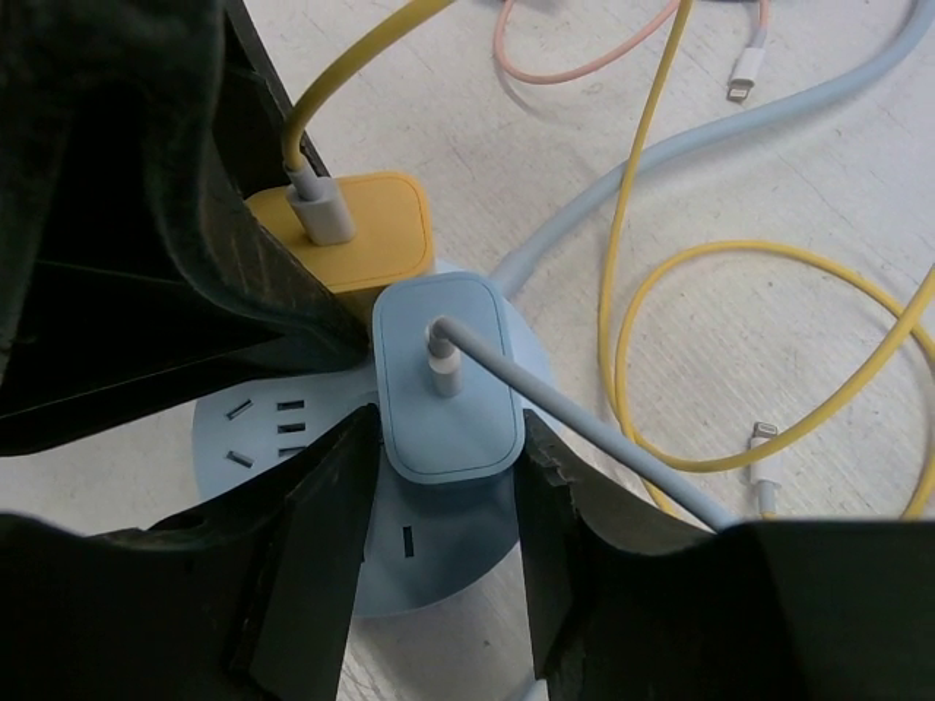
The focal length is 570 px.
If the picture were mirrored horizontally, on which side of the yellow plug would the white connector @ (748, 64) show up, right or left? Left
If the two objects switched spots, which would shift right in the camera's view, the white connector or the yellow plug? The yellow plug
